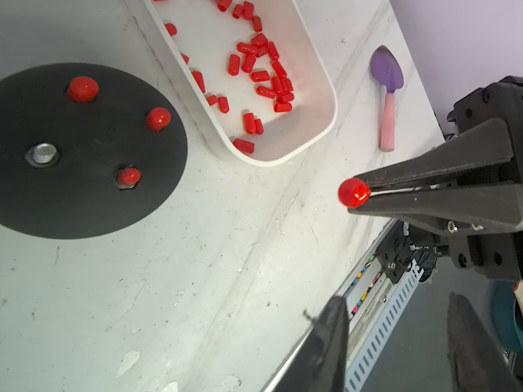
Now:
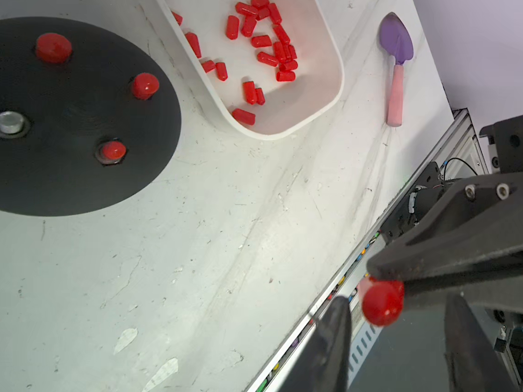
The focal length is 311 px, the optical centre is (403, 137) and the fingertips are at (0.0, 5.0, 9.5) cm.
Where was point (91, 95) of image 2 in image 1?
[113, 128]
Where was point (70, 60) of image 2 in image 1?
[96, 98]
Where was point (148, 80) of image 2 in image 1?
[161, 114]
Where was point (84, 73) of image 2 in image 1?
[108, 109]
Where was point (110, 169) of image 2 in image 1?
[124, 194]
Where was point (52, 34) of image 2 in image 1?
[83, 77]
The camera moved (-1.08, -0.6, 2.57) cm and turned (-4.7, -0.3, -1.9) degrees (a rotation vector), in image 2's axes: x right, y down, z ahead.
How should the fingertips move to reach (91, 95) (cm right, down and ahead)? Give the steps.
Match in image 1: (113, 128)
Lens distortion: small
Corrected for the turn = (113, 128) rotated by (4.7, 0.3, 1.9) degrees = (115, 93)
Parallax in x = 115 - 91 = 24 px
Pixels from centre = 115 - 403 = -288 px
Depth = (focal length * move right - pixels from centre * move ahead) / parallax = (311 * (-1.08) - (-288) * 2.57) / 24 = (-335.88 - (-740.16)) / 24 = 404.28 / 24 = 16.8 cm
Right of the camera ~ -16.9 cm
Down from the camera ~ -2.1 cm
From the fingertips = (right, down, depth) - fingertips = (-16.9, -2.1, 16.8) - (0.0, 5.0, 9.5) = (-16.9, -7.1, 7.3) cm
Between the fingers? no
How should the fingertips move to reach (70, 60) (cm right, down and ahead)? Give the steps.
Match in image 1: (96, 98)
Lens distortion: small
Corrected for the turn = (96, 98) rotated by (4.7, 0.3, 1.9) degrees = (96, 62)
Parallax in x = 96 - 70 = 26 px
Pixels from centre = 96 - 403 = -307 px
Depth = (focal length * move right - pixels from centre * move ahead) / parallax = (311 * (-1.08) - (-307) * 2.57) / 26 = (-335.88 - (-788.99)) / 26 = 453.11 / 26 = 17.4 cm
Right of the camera ~ -18.7 cm
Down from the camera ~ -4.1 cm
From the fingertips = (right, down, depth) - fingertips = (-18.7, -4.1, 17.4) - (0.0, 5.0, 9.5) = (-18.7, -9.1, 7.9) cm
Between the fingers? no
